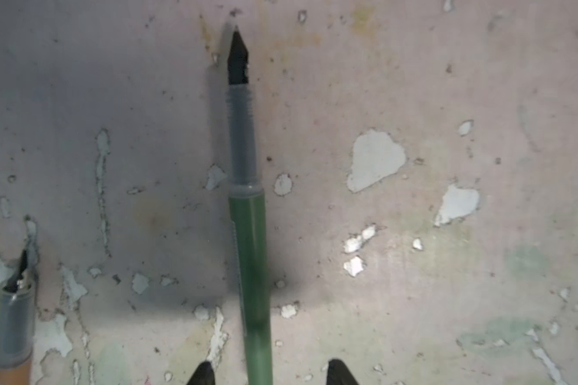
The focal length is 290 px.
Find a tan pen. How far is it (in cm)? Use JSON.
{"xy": [10, 349], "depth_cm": 10.5}
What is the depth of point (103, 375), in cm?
12.2
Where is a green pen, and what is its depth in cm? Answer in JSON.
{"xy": [246, 236], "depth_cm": 10.0}
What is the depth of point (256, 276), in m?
0.10
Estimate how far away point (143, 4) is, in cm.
8.4
